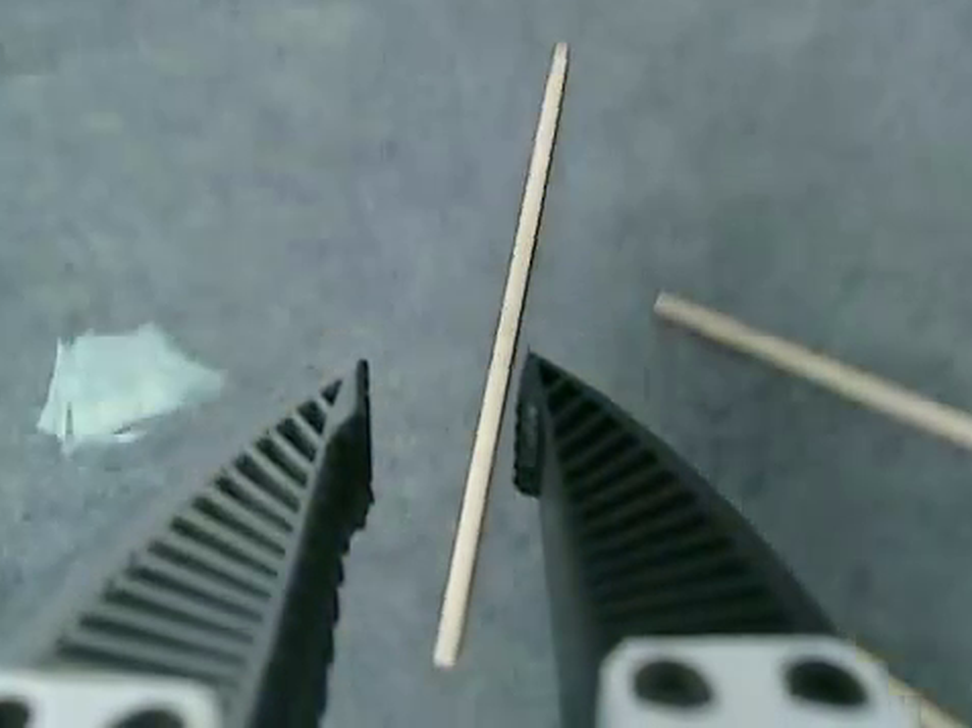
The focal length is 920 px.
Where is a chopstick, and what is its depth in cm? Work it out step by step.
Pixel: (504, 341)
Edge pixels: (443, 668), (562, 43)
Size in the image = √((562 − 443)² + (668 − 43)²) = 636 px
Real size ≈ 19.6 cm
Depth = focal length × real size ÷ size in the image = 920 × 19.6 ÷ 636 = 28.4 cm
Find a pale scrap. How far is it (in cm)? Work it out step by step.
Pixel: (125, 384)
Edge pixels: (48, 398), (213, 369)
Size in the image = √((213 − 48)² + (398 − 369)²) = 168 px
Real size ≈ 5.4 cm
Depth = focal length × real size ÷ size in the image = 920 × 5.4 ÷ 168 = 29.6 cm
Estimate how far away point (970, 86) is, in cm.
28.4
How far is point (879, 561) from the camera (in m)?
0.233
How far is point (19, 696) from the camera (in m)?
0.071
